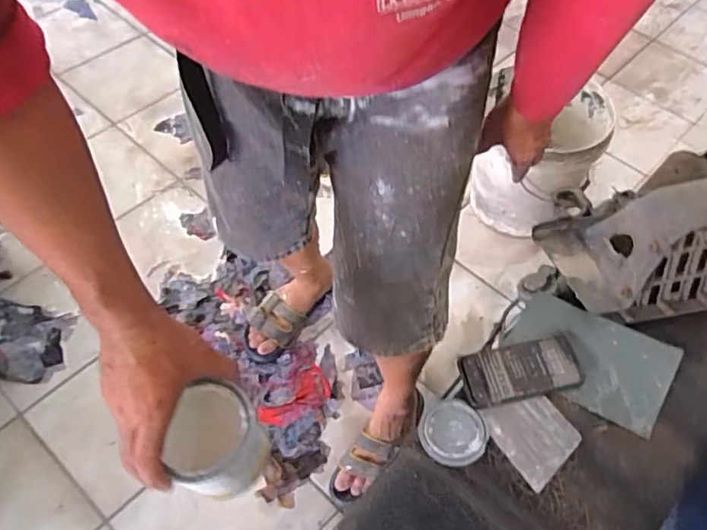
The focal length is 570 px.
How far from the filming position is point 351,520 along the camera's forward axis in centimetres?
70.3

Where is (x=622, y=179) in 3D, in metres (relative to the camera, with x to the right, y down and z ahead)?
(0.756, -0.240, 1.528)

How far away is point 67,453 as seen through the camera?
1.138 m

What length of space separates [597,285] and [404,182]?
40.9 centimetres

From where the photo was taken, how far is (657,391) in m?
0.749

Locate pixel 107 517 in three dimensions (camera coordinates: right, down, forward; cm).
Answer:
(-44.2, 46.2, 106.6)

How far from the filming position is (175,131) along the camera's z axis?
5.364 feet

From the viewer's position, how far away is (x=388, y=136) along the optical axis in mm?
554

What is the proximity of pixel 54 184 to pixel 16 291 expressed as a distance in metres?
1.074

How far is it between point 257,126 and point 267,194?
0.128m

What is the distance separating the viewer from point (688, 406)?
745 millimetres

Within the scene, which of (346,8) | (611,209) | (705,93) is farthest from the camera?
(705,93)

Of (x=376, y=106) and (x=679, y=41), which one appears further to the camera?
(x=679, y=41)

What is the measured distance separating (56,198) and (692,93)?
1.846m

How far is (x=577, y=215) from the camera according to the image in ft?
2.976

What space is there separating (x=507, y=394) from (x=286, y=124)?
0.467 metres

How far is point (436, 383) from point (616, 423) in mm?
484

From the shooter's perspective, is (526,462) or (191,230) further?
(191,230)

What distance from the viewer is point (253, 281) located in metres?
1.318

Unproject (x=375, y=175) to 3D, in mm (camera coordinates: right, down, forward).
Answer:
(24, -91, 586)

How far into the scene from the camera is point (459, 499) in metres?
0.691

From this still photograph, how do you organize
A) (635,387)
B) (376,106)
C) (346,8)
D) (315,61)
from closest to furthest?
(346,8) < (315,61) < (376,106) < (635,387)

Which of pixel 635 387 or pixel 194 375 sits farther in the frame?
pixel 635 387
